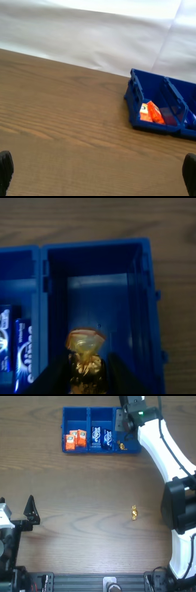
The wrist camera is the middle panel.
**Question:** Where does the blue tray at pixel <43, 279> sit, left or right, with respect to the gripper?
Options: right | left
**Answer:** left

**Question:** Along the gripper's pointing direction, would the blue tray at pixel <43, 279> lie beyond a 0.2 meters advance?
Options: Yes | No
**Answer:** No

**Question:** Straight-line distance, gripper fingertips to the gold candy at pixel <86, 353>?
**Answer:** 1.5 centimeters.

